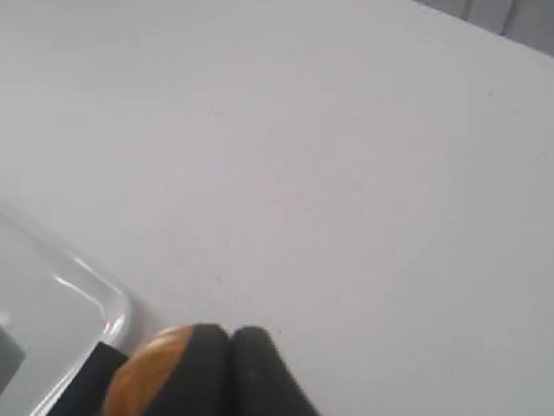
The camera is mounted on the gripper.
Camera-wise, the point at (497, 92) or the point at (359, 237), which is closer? the point at (359, 237)
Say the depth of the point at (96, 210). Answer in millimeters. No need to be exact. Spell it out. four hundred seventy-one millimetres
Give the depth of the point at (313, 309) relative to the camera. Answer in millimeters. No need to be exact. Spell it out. four hundred thirty-nine millimetres
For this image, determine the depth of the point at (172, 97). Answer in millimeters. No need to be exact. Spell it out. five hundred thirty-two millimetres
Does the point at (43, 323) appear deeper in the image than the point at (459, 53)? no
